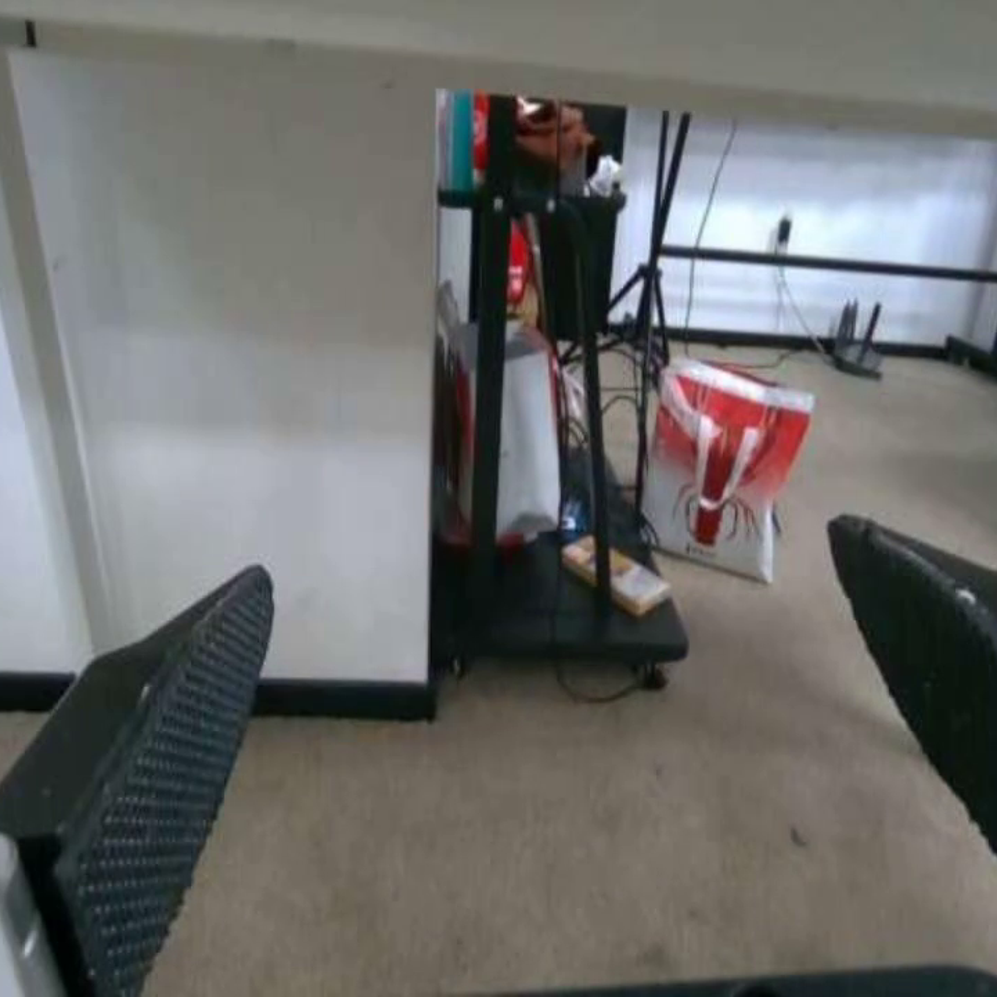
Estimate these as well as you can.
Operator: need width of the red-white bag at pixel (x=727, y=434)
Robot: approx. 0.26 metres
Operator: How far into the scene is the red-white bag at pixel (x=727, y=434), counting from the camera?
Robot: approx. 1.32 metres
